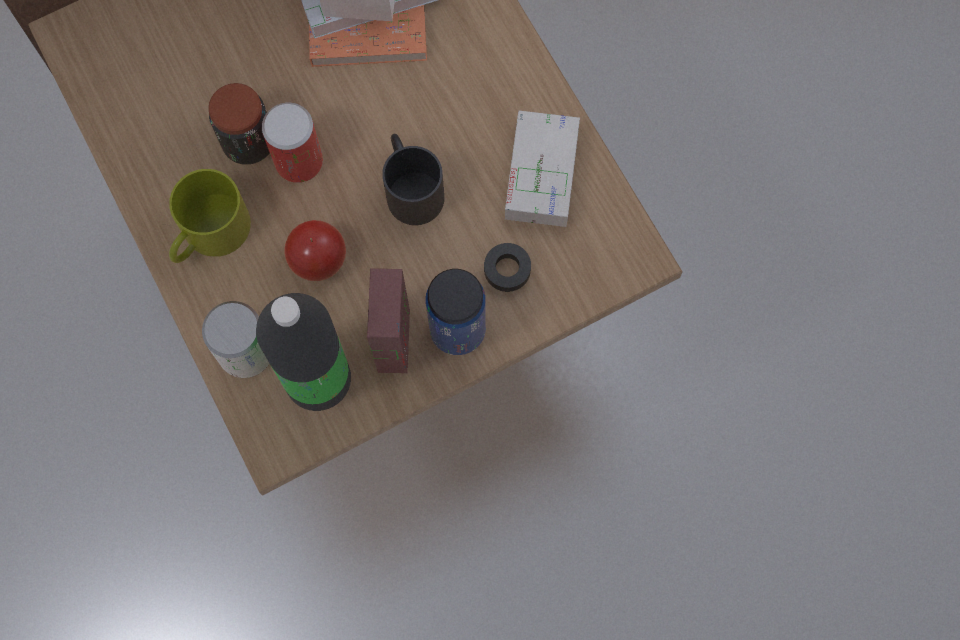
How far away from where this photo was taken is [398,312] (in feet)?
5.543

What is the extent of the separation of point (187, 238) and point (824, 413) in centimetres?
118.9

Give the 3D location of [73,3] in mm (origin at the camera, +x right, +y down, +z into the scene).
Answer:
(-577, -449, 2003)

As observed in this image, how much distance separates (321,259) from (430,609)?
79.7 centimetres

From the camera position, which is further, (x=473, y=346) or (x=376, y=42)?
(x=376, y=42)

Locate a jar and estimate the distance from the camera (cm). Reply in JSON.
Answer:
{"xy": [456, 311], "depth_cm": 171.1}

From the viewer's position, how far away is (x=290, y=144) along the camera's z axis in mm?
1808

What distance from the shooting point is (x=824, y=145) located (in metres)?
2.604

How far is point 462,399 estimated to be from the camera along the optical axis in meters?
2.472

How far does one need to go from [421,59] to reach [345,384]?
48.6 centimetres

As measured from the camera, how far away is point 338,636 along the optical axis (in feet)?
7.738

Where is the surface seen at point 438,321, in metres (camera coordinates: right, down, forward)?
(-0.051, 0.002, 1.726)

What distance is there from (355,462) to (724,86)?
0.979m

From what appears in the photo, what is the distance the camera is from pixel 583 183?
1.921m

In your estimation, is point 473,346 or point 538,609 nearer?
point 473,346

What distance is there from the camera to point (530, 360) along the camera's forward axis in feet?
8.173

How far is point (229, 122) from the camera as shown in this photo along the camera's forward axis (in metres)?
1.827

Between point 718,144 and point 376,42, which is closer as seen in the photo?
point 376,42

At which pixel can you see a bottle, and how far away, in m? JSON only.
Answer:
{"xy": [304, 351], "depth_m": 1.597}
